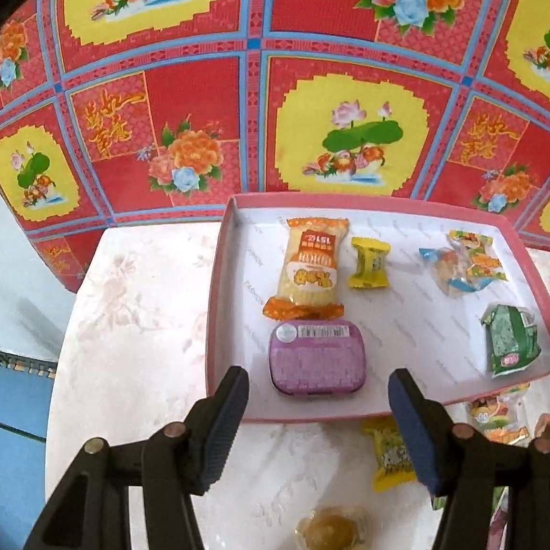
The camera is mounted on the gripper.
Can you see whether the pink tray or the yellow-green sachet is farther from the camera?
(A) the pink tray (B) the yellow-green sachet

A

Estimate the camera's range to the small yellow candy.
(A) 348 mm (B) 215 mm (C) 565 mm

B

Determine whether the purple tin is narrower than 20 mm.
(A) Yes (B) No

B

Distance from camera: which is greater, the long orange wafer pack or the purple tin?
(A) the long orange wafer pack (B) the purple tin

A

